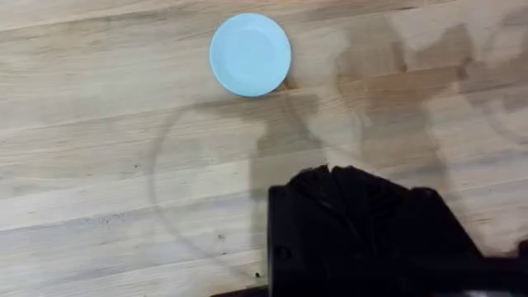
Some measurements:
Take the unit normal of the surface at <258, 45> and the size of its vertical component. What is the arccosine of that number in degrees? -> 2
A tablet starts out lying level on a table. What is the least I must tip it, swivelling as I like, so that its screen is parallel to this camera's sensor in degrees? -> 6
